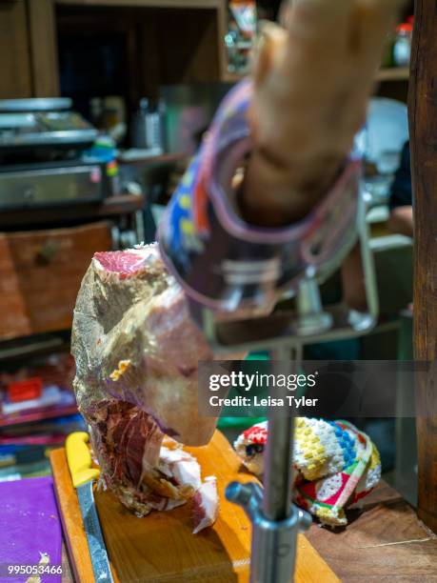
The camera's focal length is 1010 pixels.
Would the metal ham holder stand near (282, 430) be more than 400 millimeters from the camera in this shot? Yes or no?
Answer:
yes
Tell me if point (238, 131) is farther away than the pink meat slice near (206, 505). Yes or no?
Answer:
no
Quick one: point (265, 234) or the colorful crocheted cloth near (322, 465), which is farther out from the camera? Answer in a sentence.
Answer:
When the colorful crocheted cloth near (322, 465) and point (265, 234) are compared by camera distance, the farther is the colorful crocheted cloth near (322, 465).
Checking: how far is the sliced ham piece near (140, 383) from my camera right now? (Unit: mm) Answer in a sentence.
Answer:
In camera coordinates, the sliced ham piece near (140, 383) has a depth of 1092 millimeters.
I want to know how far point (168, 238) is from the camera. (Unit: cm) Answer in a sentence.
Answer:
From the lens, point (168, 238) is about 91.5 centimeters away.
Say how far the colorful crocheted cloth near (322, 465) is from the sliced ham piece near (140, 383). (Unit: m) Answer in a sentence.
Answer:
Taking depth into account, the colorful crocheted cloth near (322, 465) and the sliced ham piece near (140, 383) are 0.271 meters apart.
